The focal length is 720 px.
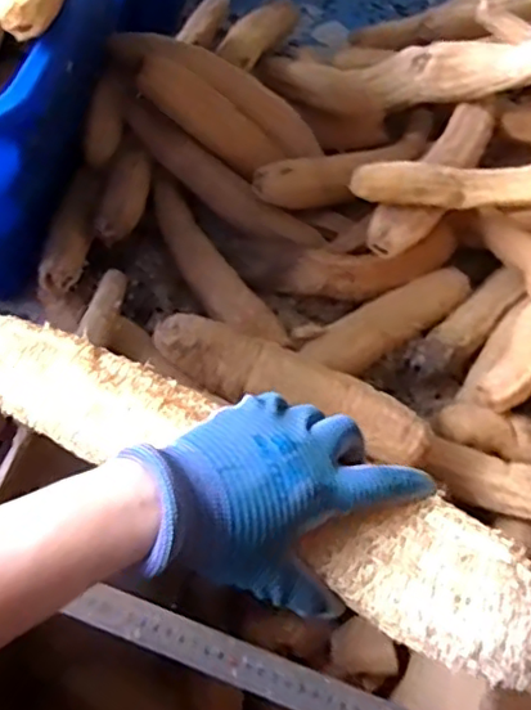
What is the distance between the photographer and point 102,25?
3.138 ft

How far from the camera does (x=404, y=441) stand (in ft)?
2.768

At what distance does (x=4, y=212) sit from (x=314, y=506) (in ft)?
2.038

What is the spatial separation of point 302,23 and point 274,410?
48.27 inches

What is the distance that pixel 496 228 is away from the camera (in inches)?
41.70

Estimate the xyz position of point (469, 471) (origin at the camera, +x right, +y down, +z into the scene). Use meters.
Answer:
(0.238, 0.133, 0.902)

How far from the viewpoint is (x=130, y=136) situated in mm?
1043

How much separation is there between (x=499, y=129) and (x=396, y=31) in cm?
30.9

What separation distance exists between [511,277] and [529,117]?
0.280 metres

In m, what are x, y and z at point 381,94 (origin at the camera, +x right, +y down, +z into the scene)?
(0.187, -0.422, 1.152)

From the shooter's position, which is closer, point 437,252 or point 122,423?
point 122,423

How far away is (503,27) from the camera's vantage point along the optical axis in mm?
1150

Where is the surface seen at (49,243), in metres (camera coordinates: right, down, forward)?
(-0.290, -0.149, 0.939)

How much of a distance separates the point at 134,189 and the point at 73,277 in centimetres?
17.9

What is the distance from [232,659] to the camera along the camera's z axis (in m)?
0.544

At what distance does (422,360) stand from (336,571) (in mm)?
632

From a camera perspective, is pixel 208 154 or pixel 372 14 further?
pixel 372 14

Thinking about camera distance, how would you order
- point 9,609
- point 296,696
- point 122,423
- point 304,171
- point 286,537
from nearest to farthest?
point 9,609 < point 286,537 < point 122,423 < point 296,696 < point 304,171

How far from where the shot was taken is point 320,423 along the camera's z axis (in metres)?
0.404

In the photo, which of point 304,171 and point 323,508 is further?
point 304,171

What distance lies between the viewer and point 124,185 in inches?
40.41

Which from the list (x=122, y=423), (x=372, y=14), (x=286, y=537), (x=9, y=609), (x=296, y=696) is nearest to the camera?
(x=9, y=609)

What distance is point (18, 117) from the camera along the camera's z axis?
68.7 centimetres
